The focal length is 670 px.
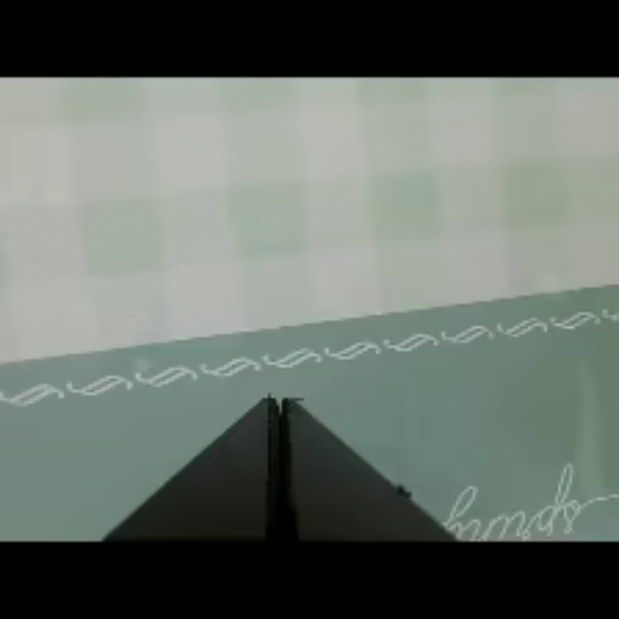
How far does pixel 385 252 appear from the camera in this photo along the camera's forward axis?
0.37 metres

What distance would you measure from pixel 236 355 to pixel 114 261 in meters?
0.08

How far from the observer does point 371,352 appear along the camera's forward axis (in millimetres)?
374

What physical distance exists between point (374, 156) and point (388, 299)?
0.261ft

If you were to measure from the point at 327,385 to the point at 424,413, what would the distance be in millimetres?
60

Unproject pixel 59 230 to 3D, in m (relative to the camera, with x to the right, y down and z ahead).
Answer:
(-0.116, -0.045, 0.335)

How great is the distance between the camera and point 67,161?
33.3cm

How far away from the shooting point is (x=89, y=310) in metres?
0.34

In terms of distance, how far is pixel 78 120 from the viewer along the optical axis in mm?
332

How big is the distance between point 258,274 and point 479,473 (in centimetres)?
17.7

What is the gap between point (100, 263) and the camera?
1.119 ft

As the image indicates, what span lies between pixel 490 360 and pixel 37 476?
25.9cm

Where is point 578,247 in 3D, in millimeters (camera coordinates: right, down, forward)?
(172, -43, 392)

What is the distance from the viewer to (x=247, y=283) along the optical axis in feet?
1.17

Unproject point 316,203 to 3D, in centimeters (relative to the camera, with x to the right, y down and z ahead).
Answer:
(1.5, -6.4, 36.0)

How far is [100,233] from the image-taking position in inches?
13.37

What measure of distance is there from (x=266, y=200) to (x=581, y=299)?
0.20m

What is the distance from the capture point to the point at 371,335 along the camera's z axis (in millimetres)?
373
